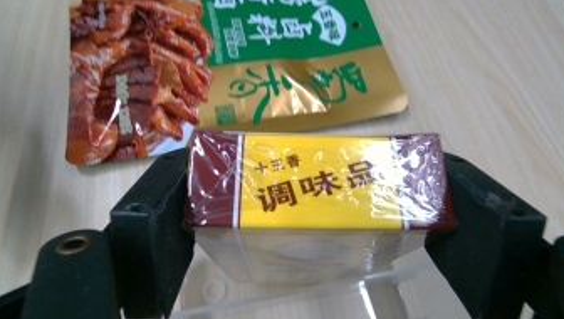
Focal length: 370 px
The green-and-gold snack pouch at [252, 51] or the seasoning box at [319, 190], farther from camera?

My answer is the green-and-gold snack pouch.

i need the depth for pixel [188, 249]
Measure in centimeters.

Maybe 8.5 centimeters.

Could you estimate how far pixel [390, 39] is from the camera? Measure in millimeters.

299 millimeters, roughly.

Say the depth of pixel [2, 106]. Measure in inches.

I'd say 9.4 inches.

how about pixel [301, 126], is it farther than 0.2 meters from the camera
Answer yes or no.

yes

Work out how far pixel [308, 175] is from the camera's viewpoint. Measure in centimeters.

Its depth is about 8.1 centimeters.

